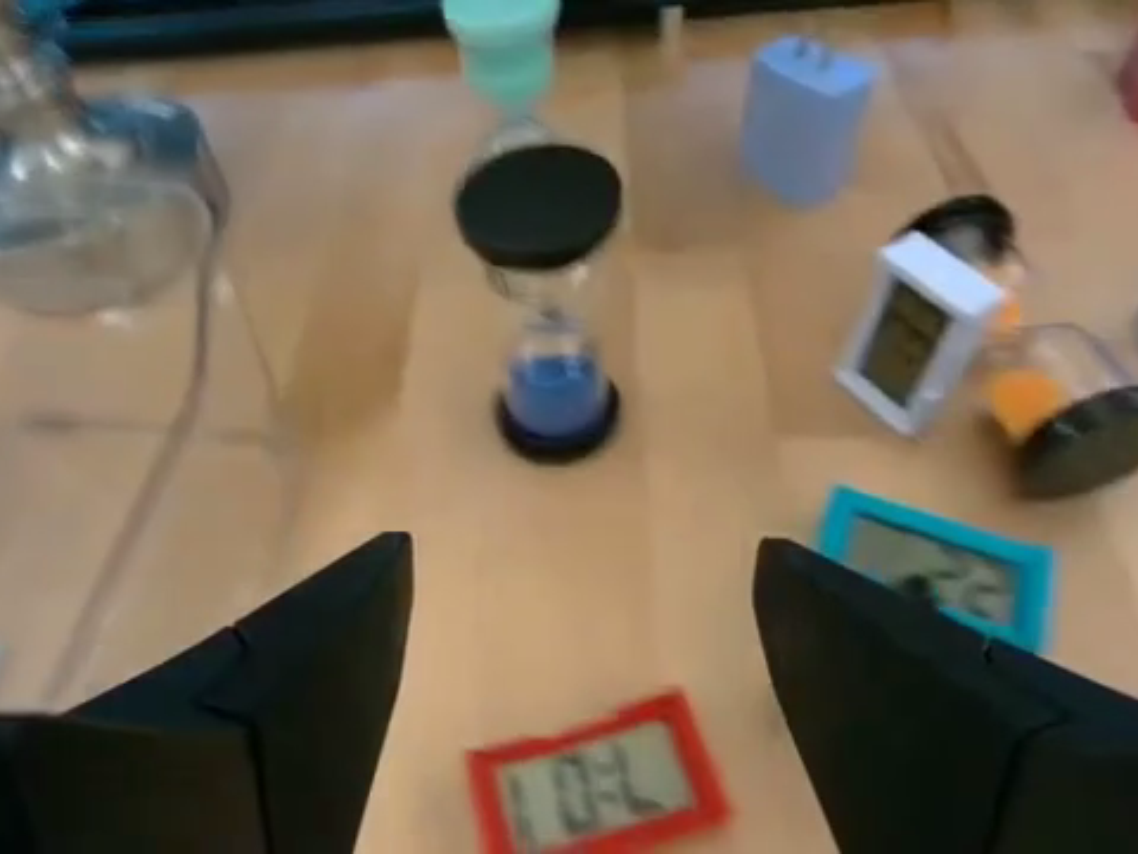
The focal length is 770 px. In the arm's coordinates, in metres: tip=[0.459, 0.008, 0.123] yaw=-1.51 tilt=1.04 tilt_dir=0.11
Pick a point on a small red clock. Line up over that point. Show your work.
Small red clock: at (603, 791)
Where the gripper would land: (585, 791)
Gap right in the image ≈ 0.005 m
Gap up in the image ≈ 0.000 m
Image right, in the arm's axes = (cos(yaw), sin(yaw)) = (cos(-1.51), sin(-1.51)) = (0.061, -0.998)
Image up, in the arm's axes = (-sin(yaw), cos(yaw)) = (0.998, 0.061)
Move = gap right × image right + gap up × image up = 0.005 × (0.061, -0.998) + 0.000 × (0.998, 0.061) = (0.000, -0.005) m
Goal = tip + move = (0.459, 0.008) + (0.000, -0.005) = (0.459, 0.003) m
Length of the move = √(0.000² + (-0.005)²) = 0.005 m
Already lined up (within 0.02 m)? 0.005 < 0.02, so yes
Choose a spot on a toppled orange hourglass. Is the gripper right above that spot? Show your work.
Toppled orange hourglass: at (1072, 404)
Where the gripper would land: (585, 791)
Gap right in the image ≈ 0.148 m
Gap up in the image ≈ 0.092 m
Image right, in the arm's axes = (cos(yaw), sin(yaw)) = (cos(-1.51), sin(-1.51)) = (0.061, -0.998)
Image up, in the arm's axes = (-sin(yaw), cos(yaw)) = (0.998, 0.061)
Move = gap right × image right + gap up × image up = 0.148 × (0.061, -0.998) + 0.092 × (0.998, 0.061) = (0.101, -0.142) m
Goal = tip + move = (0.459, 0.008) + (0.101, -0.142) = (0.560, -0.134) m
Length of the move = √(0.101² + (-0.142)²) = 0.174 m
Lined up (within 0.02 m)? 0.174 ≥ 0.02, so no
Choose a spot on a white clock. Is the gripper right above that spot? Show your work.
White clock: at (911, 335)
Where the gripper would land: (585, 791)
Gap right in the image ≈ 0.112 m
Gap up in the image ≈ 0.123 m
Image right, in the arm's axes = (cos(yaw), sin(yaw)) = (cos(-1.51), sin(-1.51)) = (0.061, -0.998)
Image up, in the arm's axes = (-sin(yaw), cos(yaw)) = (0.998, 0.061)
Move = gap right × image right + gap up × image up = 0.112 × (0.061, -0.998) + 0.123 × (0.998, 0.061) = (0.130, -0.104) m
Goal = tip + move = (0.459, 0.008) + (0.130, -0.104) = (0.589, -0.096) m
Length of the move = √(0.130² + (-0.104)²) = 0.166 m
Lined up (within 0.02 m)? 0.166 ≥ 0.02, so no
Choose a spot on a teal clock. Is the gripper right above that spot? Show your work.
Teal clock: at (942, 565)
Where the gripper would land: (585, 791)
Gap right in the image ≈ 0.109 m
Gap up in the image ≈ 0.058 m
Image right, in the arm's axes = (cos(yaw), sin(yaw)) = (cos(-1.51), sin(-1.51)) = (0.061, -0.998)
Image up, in the arm's axes = (-sin(yaw), cos(yaw)) = (0.998, 0.061)
Move = gap right × image right + gap up × image up = 0.109 × (0.061, -0.998) + 0.058 × (0.998, 0.061) = (0.065, -0.105) m
Goal = tip + move = (0.459, 0.008) + (0.065, -0.105) = (0.524, -0.097) m
Length of the move = √(0.065² + (-0.105)²) = 0.123 m
Lined up (within 0.02 m)? 0.123 ≥ 0.02, so no
